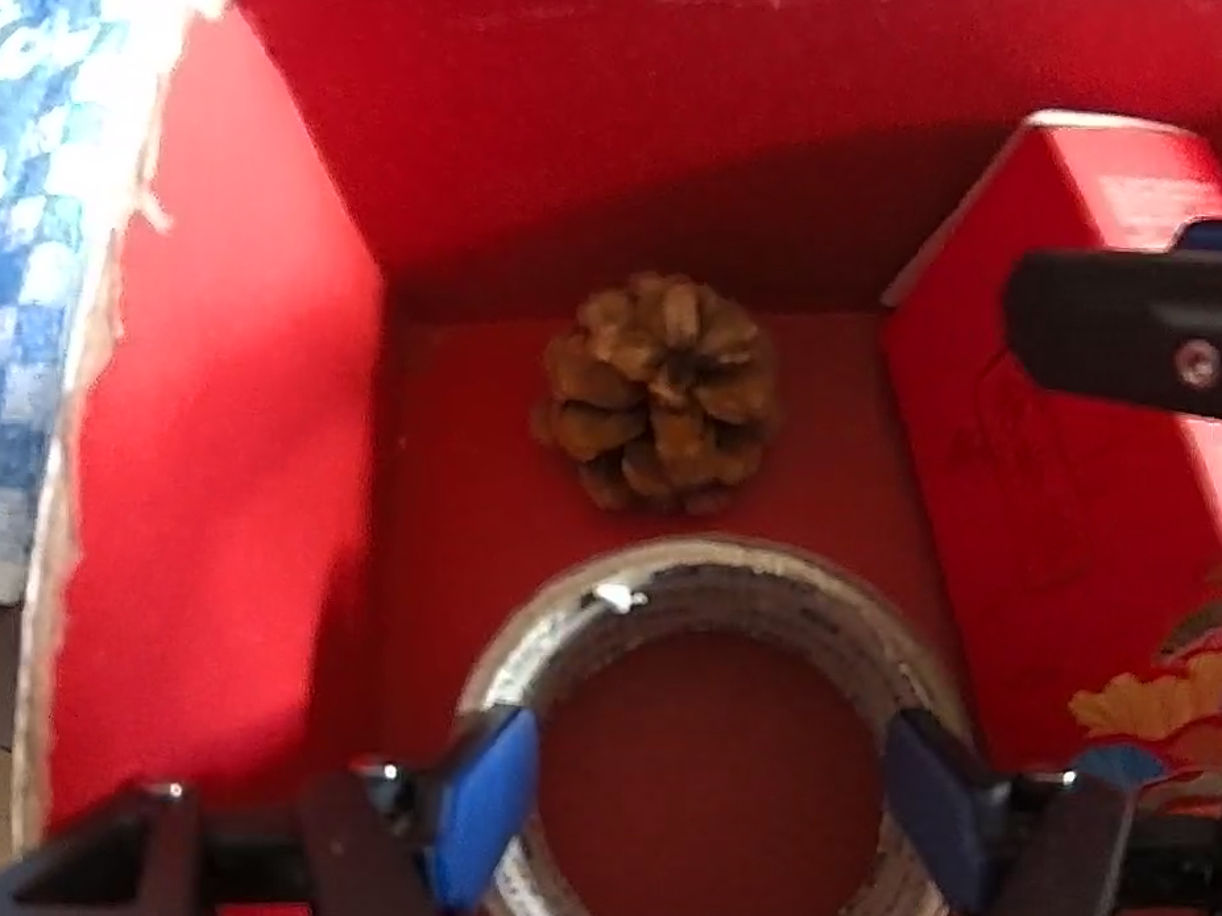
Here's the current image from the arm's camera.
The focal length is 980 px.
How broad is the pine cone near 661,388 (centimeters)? 4.8 cm
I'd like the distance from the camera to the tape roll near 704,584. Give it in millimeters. 183 mm
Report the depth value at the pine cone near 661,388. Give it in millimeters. 198 mm
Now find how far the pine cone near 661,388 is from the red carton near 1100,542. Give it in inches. 3.6 in
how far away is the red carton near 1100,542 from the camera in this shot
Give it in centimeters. 15.4 cm
